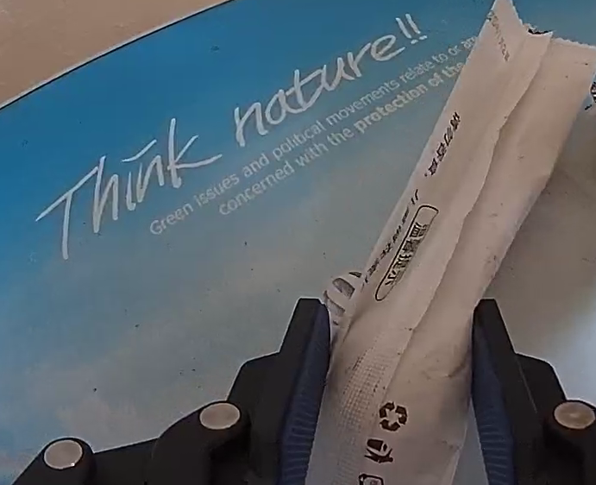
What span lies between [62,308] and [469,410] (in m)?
0.118

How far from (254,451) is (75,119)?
0.519ft

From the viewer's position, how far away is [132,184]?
0.169m

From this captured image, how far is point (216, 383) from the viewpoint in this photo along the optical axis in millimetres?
132

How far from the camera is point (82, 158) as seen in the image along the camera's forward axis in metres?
0.179

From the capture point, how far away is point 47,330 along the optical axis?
14.8 centimetres

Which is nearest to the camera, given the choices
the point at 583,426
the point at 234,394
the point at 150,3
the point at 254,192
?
the point at 583,426

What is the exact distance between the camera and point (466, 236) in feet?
0.396

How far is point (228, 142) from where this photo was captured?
171 mm

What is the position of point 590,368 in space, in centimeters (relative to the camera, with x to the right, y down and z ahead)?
(7.1, 3.4, 11.6)

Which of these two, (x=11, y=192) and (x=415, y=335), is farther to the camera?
(x=11, y=192)

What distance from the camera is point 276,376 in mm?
93

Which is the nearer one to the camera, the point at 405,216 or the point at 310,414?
the point at 310,414

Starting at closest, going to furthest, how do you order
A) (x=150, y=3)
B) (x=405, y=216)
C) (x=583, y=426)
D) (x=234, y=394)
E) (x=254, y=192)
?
(x=583, y=426), (x=234, y=394), (x=405, y=216), (x=254, y=192), (x=150, y=3)

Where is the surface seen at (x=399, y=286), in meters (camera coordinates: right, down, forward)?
(0.023, 0.010, 0.120)

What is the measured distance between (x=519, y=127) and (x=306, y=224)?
65 mm

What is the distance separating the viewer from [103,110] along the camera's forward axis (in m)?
0.189

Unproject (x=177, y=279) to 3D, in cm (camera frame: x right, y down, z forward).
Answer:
(-3.5, 1.1, 14.9)

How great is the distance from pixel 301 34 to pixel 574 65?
4.09 inches

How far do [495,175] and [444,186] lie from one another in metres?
0.013

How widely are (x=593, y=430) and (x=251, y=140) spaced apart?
0.437ft

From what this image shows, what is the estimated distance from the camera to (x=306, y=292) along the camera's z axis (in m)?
0.140

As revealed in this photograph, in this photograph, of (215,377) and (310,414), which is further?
(215,377)
